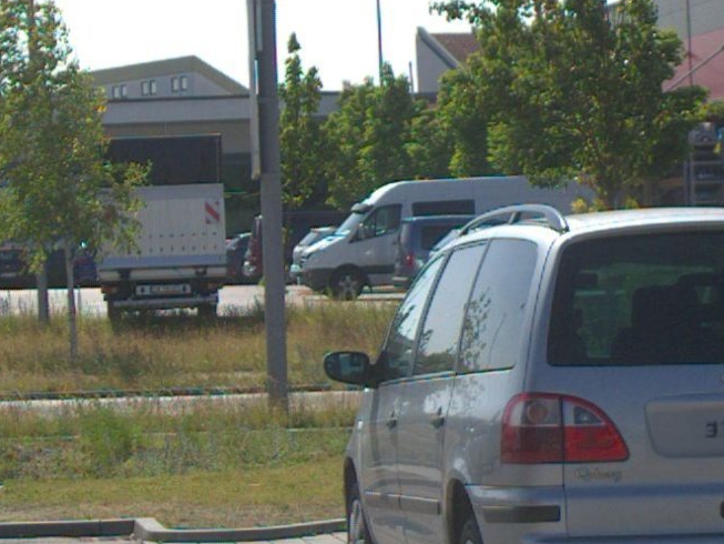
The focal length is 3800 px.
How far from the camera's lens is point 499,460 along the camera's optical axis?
14029 mm

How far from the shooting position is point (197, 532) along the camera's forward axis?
21.7m

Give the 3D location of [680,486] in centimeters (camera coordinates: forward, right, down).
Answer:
(1349, 113, 75)

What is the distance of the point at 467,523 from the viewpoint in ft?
48.1

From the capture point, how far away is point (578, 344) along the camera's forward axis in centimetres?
1360

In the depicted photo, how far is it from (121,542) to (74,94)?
40.1 m

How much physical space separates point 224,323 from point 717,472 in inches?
2131

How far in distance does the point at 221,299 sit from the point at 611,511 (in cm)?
5456

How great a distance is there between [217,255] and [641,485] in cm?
5421

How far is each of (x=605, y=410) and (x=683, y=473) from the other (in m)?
0.38

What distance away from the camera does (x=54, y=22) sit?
2420 inches

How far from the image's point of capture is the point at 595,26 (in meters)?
33.4

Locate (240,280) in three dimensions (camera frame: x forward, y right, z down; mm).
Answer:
(67662, -2166, 154)

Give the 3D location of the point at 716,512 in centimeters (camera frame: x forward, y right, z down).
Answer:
(1352, 125, 85)

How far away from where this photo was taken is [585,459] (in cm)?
1348

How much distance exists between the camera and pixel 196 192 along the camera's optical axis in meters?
67.6

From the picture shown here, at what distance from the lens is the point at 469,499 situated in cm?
1460
